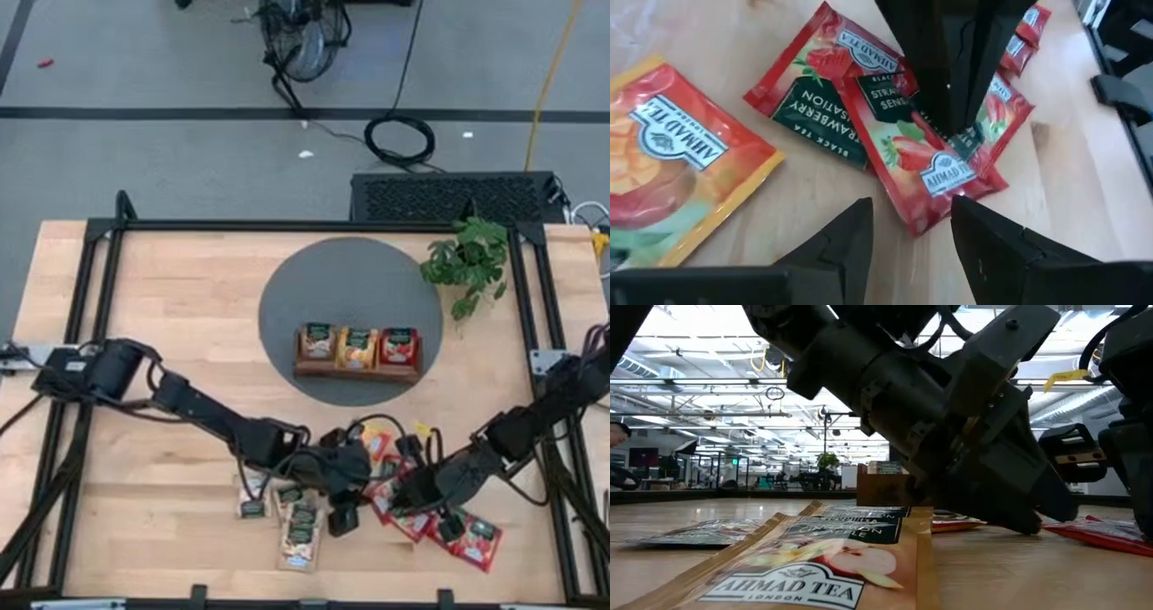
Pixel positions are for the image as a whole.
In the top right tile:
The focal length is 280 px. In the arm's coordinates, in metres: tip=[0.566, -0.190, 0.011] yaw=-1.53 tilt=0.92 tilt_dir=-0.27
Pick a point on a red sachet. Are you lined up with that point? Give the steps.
Red sachet: pixel (936, 169)
Where the gripper would land if lowered straight down: (908, 203)
Offset right in the picture ≈ 0.015 m
Offset up in the picture ≈ 0.016 m
Picture right, in the arm's axes = (cos(yaw), sin(yaw)) = (cos(-1.53), sin(-1.53)) = (0.041, -0.999)
Picture up, in the arm's axes = (-sin(yaw), cos(yaw)) = (0.999, 0.041)
Move = offset right × picture right + offset up × picture up = 0.015 × (0.041, -0.999) + 0.016 × (0.999, 0.041) = (0.017, -0.014) m
Target = tip + move = (0.566, -0.190) + (0.017, -0.014) = (0.583, -0.204) m
Length of the move = √(0.017² + (-0.014)²) = 0.022 m
Lined up (within 0.02 m)? 0.022 ≥ 0.02, so no
